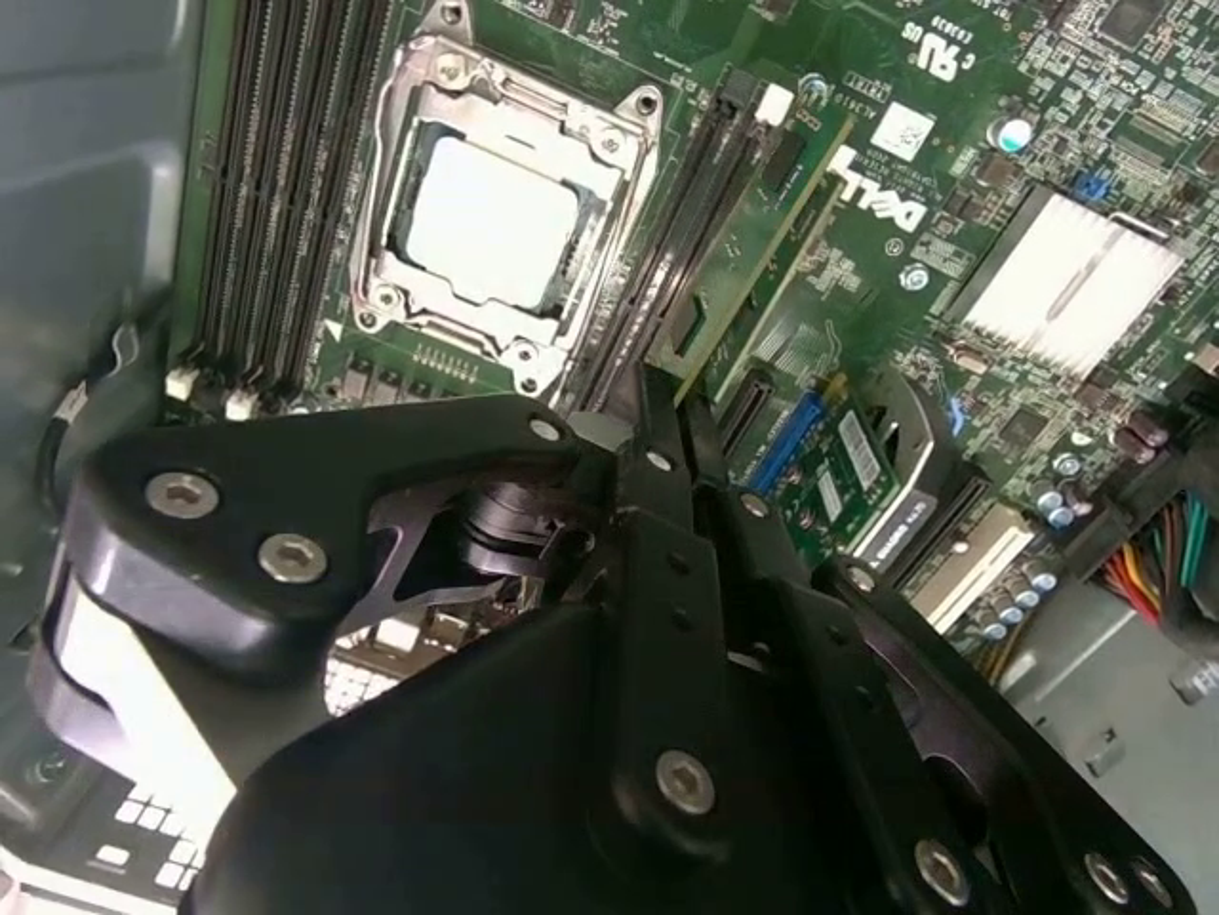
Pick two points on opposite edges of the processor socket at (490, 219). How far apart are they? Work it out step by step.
Physical span: about 8.3 cm
Edges: (451, 344), (535, 79)
Span in pixels = sqrt((535 - 451)^2 + (344 - 79)^2) = 278 px
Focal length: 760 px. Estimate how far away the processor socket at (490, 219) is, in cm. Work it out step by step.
Depth = focal length * physical span / span in pixels = 760 * 8.3 / 278 = 22.7 cm
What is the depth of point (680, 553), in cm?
10.0
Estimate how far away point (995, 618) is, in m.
0.282
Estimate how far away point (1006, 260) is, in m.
0.207
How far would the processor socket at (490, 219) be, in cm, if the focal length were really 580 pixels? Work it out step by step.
Depth = focal length * physical span / span in pixels = 580 * 8.3 / 278 = 17.3 cm
